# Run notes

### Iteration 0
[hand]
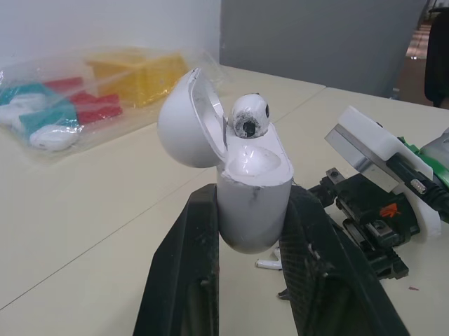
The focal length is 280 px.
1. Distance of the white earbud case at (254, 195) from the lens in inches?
2.7
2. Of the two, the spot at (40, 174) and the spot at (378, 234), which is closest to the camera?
spot at (378, 234)
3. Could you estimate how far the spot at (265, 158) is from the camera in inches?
2.8

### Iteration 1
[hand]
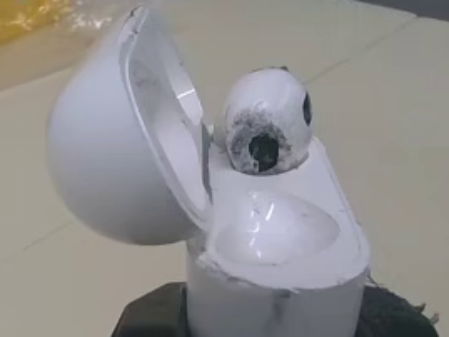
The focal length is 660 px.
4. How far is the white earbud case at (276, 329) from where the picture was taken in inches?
2.7
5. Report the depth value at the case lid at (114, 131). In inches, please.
2.6
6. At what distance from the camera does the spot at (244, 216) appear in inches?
2.8
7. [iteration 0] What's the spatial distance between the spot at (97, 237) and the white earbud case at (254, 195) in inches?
7.7
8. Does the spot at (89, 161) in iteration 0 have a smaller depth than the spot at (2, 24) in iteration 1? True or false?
True
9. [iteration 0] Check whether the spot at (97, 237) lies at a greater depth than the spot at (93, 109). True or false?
False
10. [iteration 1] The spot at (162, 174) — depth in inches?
2.6
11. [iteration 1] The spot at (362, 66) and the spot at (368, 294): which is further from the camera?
spot at (362, 66)
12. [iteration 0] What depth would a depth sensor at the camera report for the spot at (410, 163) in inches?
5.1
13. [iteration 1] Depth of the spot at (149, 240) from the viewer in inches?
2.9
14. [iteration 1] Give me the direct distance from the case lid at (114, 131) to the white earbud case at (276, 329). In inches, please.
1.0
